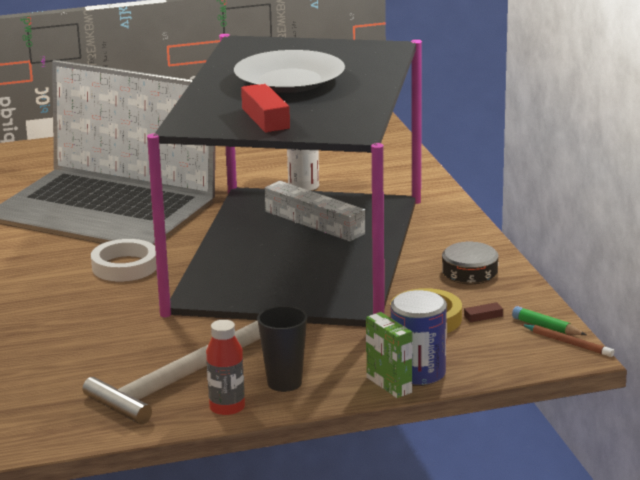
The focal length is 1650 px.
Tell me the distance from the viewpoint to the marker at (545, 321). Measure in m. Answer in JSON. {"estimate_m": 2.34}
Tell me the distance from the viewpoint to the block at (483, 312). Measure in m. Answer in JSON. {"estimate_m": 2.37}
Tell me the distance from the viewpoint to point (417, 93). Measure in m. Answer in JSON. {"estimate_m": 2.67}
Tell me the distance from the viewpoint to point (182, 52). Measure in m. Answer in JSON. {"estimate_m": 3.07}
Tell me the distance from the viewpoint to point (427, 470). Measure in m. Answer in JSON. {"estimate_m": 3.17}
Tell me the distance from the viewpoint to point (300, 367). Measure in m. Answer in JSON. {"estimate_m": 2.20}
